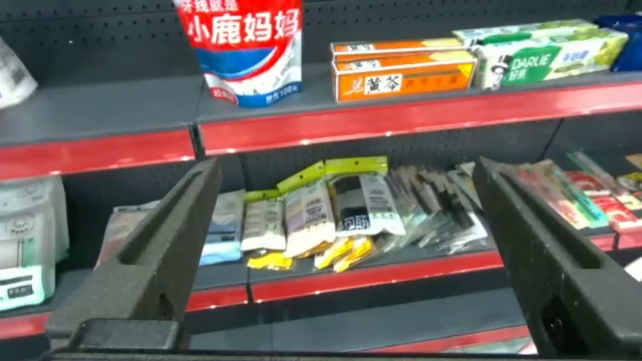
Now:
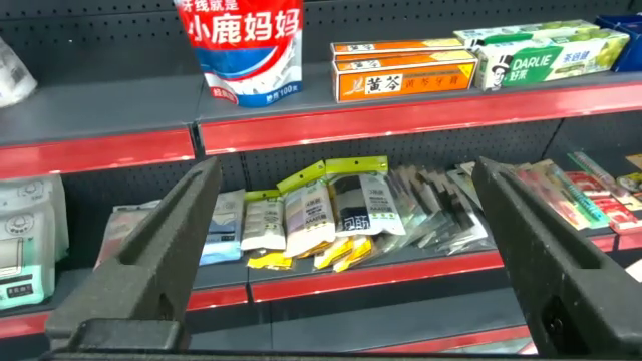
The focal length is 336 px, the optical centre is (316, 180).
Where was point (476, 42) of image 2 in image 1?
[476, 42]
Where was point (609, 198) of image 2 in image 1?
[608, 197]
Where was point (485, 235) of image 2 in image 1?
[484, 234]
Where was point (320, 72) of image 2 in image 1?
[320, 72]
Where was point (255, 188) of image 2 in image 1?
[255, 188]
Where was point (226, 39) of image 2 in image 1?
[226, 40]
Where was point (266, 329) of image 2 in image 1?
[266, 329]
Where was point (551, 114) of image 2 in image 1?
[550, 114]
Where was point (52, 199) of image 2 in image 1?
[52, 199]
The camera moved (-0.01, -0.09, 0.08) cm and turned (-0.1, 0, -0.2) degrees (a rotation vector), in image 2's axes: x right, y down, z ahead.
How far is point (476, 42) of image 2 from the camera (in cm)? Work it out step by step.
Same point in image 1: (476, 42)
Lens distortion: small
Corrected for the turn = (476, 42) rotated by (0.1, 0, 0.2) degrees = (477, 42)
Disparity in x = 477 - 476 = 1 px, too small to triangulate
Estimated depth ~ 47.0 cm
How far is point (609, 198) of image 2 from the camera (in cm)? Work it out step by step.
Same point in image 1: (608, 197)
Lens distortion: small
Corrected for the turn = (608, 197) rotated by (0.1, 0, 0.2) degrees = (608, 197)
Disparity in x = 608 - 609 = -1 px, too small to triangulate
Estimated depth ~ 89.8 cm
